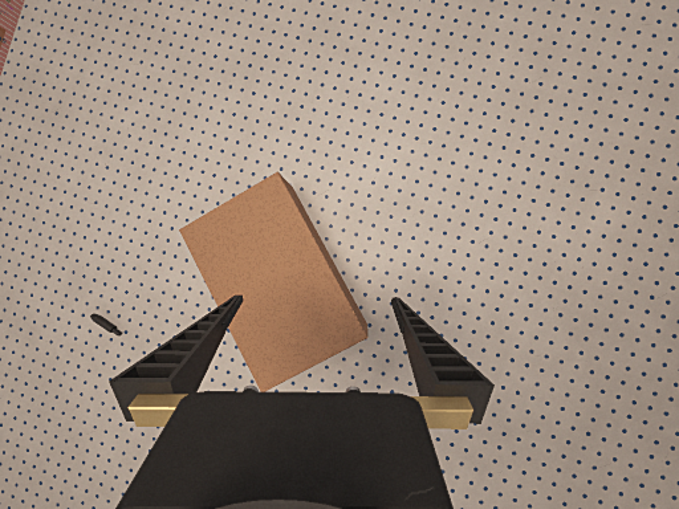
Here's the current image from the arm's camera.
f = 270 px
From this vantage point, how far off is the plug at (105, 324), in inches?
12.3 in

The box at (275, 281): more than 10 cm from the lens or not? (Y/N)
Y

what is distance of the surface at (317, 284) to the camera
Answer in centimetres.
24.4 cm

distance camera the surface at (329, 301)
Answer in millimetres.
243 mm

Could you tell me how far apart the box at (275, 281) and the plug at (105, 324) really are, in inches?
9.1 in

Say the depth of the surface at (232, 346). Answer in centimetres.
30.6 cm

